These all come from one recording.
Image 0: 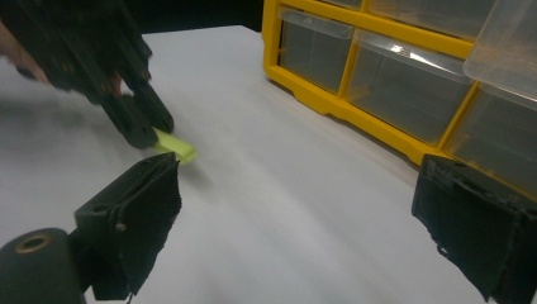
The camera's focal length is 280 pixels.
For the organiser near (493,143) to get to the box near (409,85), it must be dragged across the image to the left.
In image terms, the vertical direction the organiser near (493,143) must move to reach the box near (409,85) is up.
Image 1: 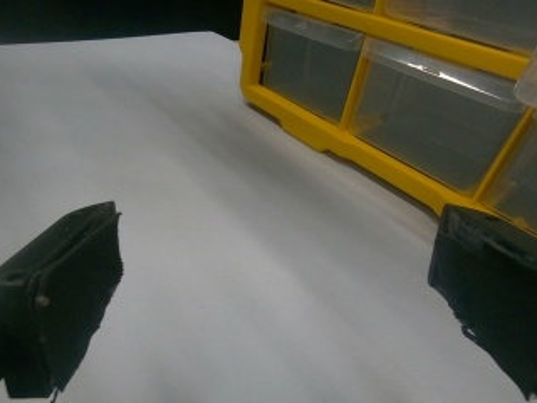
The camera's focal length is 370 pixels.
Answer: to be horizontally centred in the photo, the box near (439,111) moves left.
